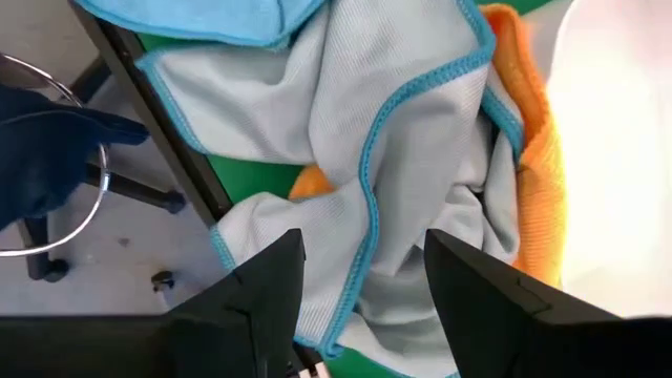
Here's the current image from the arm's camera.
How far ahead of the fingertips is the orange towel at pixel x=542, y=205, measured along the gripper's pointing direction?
~44 mm
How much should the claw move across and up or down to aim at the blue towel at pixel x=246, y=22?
50 mm left / 72 mm up
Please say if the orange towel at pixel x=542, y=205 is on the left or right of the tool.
right
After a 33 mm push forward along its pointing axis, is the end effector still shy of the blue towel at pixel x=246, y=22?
yes
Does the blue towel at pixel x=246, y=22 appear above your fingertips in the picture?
yes
